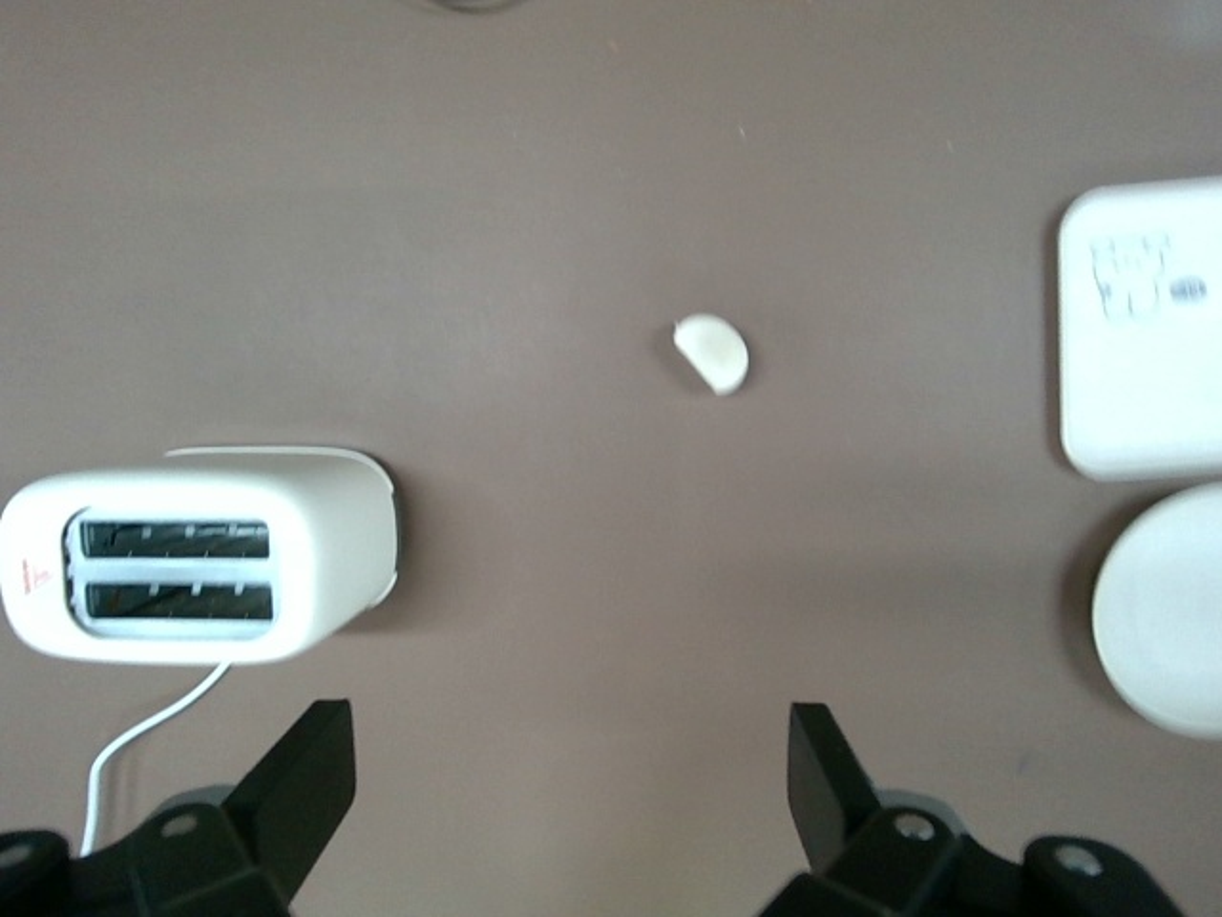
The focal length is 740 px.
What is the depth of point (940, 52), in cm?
57.0
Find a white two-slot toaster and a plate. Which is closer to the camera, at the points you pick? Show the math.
White two-slot toaster: pixel (193, 564), depth: about 51.3 cm
Plate: pixel (1165, 612), depth: about 59.1 cm
Compare the depths: 51.3 < 59.1
Closer: white two-slot toaster
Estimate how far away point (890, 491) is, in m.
0.61
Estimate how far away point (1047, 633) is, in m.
0.61
